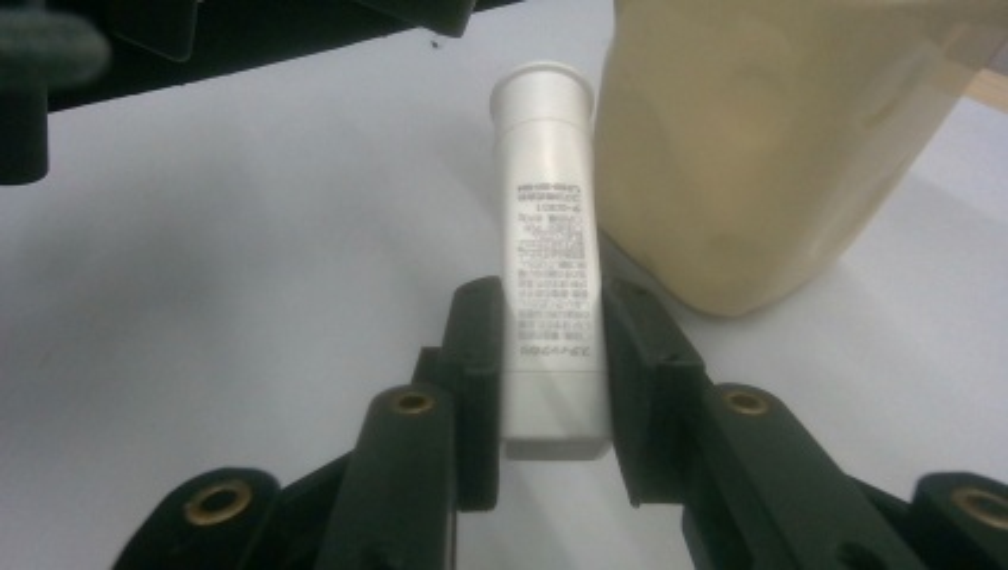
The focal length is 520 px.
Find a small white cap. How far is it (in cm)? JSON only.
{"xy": [543, 91], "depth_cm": 10.0}
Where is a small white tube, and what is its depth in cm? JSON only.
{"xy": [555, 414], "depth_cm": 7.5}
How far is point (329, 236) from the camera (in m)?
0.215
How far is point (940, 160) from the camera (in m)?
0.248
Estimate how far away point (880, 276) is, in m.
0.200
